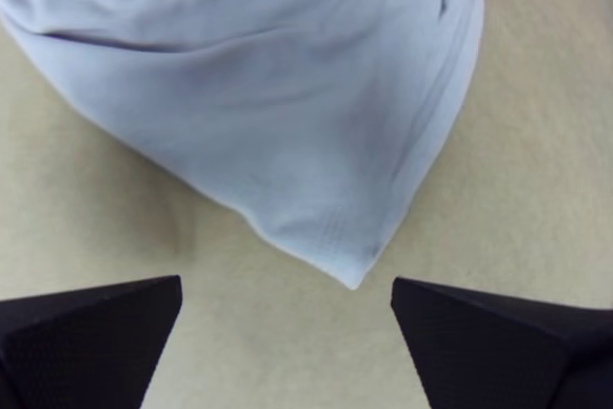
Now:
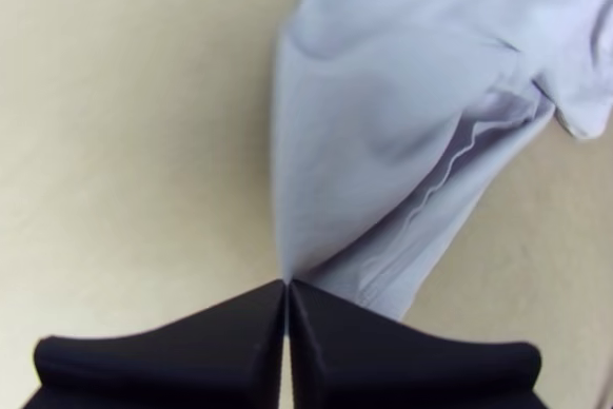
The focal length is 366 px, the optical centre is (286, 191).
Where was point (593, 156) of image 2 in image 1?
out of view
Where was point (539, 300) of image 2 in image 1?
[478, 182]
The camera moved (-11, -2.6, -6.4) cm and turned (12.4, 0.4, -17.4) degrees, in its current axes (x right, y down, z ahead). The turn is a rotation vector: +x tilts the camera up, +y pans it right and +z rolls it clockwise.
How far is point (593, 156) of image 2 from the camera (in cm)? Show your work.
Match in image 1: out of view, so can't triangulate
Depth by eye ≈ 30.4 cm
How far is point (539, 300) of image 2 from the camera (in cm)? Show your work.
Match in image 1: (478, 182)
Lens distortion: too large to triangulate
Depth by eye ≈ 22.5 cm
